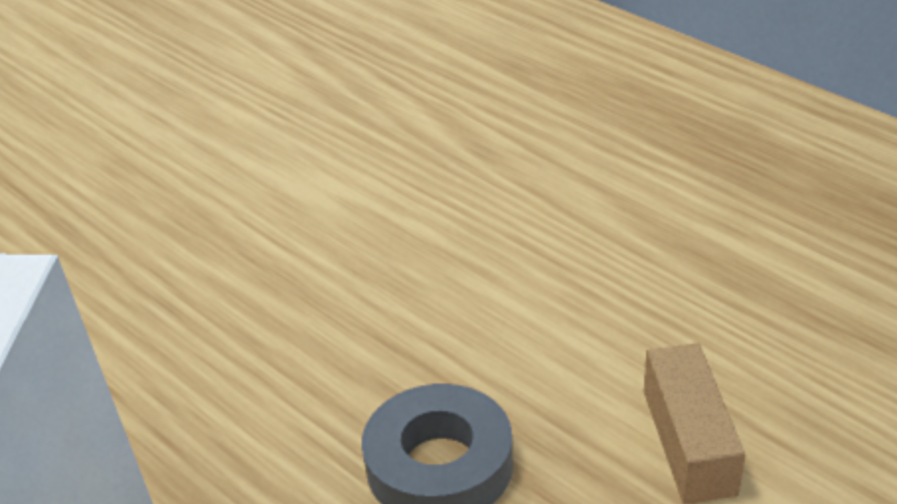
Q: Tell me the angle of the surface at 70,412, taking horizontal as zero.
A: 90°
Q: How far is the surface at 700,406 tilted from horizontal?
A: 0°
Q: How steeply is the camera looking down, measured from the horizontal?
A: 39°
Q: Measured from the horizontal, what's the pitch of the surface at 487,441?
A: 0°
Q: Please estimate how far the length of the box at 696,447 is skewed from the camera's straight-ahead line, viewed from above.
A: 4°
